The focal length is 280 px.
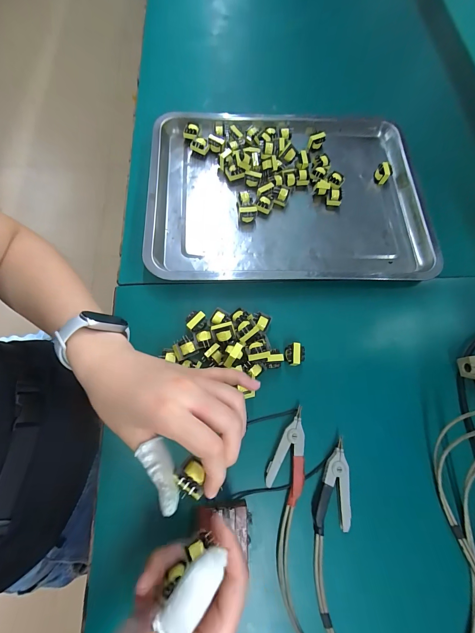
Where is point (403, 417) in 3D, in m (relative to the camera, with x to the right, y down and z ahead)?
(0.201, 0.122, 0.338)

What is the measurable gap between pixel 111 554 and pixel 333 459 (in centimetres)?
24.8

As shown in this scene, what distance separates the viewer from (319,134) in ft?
1.382

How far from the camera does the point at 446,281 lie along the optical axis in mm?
371

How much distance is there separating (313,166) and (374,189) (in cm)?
10.6

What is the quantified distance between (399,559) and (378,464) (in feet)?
0.283

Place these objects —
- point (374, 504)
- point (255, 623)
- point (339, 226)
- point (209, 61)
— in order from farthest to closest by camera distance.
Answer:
point (209, 61) → point (339, 226) → point (374, 504) → point (255, 623)

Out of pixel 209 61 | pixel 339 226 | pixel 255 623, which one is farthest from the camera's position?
pixel 209 61

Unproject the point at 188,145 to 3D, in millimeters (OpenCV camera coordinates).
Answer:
(-74, -261, 426)

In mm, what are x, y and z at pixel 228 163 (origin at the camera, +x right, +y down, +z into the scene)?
(-13, -226, 412)

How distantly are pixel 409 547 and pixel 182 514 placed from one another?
0.241 m

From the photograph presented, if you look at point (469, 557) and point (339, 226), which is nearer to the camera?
point (469, 557)

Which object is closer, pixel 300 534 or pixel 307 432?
pixel 300 534

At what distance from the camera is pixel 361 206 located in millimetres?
414

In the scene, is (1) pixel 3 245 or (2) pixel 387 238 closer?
(1) pixel 3 245

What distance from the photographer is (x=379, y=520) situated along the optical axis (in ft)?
1.011

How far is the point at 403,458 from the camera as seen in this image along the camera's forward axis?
1.075 ft

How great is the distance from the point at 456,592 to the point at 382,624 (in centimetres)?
8.0

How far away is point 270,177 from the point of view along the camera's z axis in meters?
0.402

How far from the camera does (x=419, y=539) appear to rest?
29.4cm

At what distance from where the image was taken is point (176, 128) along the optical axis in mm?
431

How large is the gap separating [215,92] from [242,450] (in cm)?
88.3

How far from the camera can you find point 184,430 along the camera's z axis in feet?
0.635
